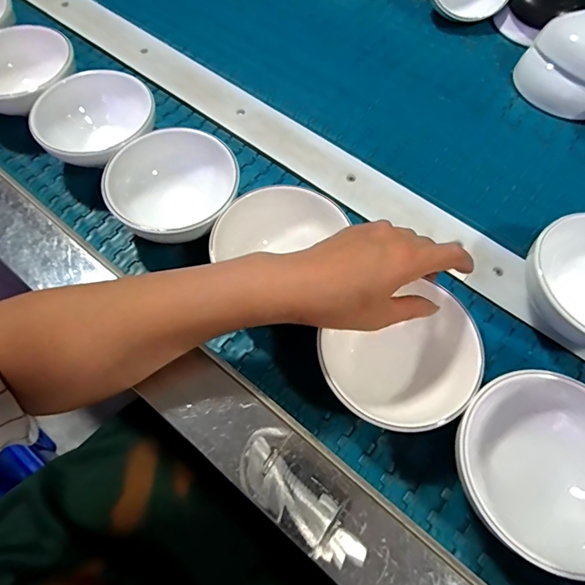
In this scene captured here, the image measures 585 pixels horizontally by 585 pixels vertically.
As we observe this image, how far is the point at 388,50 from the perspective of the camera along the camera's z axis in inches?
20.15

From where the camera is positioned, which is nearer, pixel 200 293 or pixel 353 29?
pixel 200 293

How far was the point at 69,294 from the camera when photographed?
0.26 metres

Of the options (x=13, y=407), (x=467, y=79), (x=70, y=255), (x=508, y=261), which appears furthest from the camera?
(x=467, y=79)

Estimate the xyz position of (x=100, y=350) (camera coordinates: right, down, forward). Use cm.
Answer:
(-11.4, 3.4, 24.6)

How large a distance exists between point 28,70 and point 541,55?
0.58 m

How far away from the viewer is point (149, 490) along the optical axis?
1.489ft

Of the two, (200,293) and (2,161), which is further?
(2,161)

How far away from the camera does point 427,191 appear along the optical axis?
1.370ft

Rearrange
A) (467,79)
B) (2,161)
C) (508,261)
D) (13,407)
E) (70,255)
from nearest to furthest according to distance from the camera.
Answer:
(13,407) → (70,255) → (508,261) → (2,161) → (467,79)

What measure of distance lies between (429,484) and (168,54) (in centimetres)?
51.4

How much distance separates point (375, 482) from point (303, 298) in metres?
0.15

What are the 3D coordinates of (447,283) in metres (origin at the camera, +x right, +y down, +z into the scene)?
(0.137, -0.009, 0.372)

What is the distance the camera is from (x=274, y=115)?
435mm

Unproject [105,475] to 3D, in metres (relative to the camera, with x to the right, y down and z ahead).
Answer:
(-0.199, 0.193, 0.444)

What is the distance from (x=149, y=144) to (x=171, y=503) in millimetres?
372

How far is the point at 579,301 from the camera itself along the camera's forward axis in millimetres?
353

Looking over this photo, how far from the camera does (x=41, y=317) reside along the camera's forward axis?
25.3 cm

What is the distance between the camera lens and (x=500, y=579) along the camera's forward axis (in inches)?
11.18

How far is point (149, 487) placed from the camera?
17.93 inches

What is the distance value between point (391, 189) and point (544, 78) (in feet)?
0.83

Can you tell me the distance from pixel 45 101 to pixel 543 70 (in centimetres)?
53.3

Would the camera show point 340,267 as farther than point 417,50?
No
